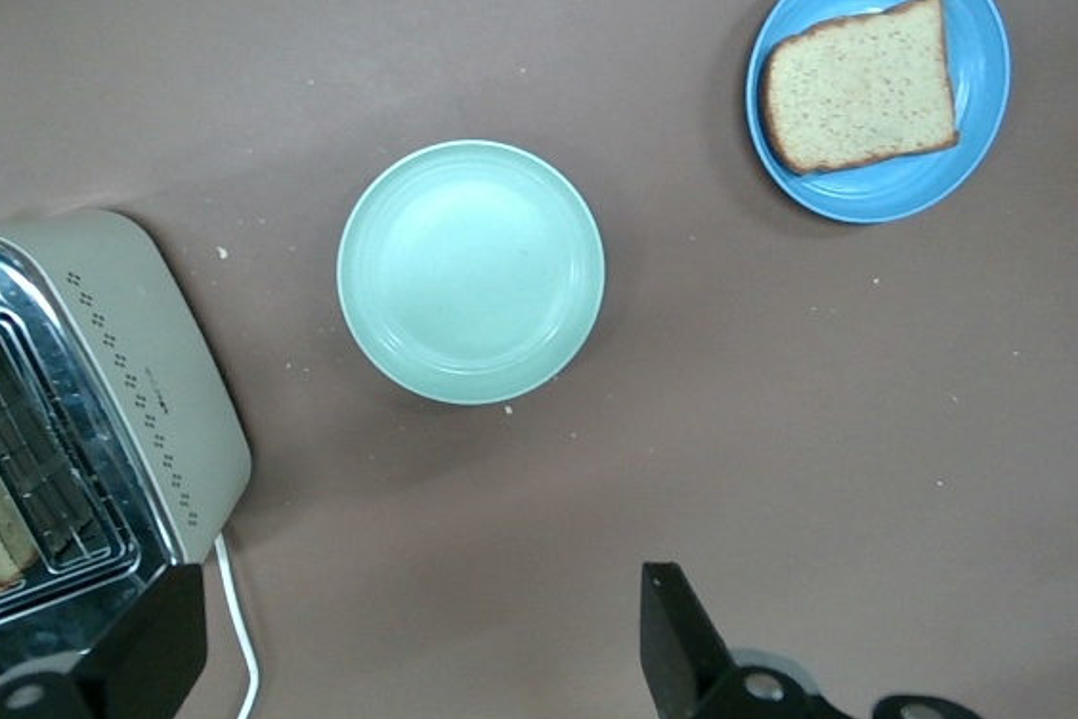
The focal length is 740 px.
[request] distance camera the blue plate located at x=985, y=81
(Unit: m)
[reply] Approx. 0.547 m
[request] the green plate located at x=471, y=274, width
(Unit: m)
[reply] Approx. 0.200 m
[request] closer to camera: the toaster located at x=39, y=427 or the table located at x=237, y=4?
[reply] The toaster
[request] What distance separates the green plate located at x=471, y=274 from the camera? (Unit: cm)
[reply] Approx. 56.6 cm
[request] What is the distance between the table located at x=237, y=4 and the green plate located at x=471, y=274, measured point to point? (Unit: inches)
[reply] Approx. 10.1 in
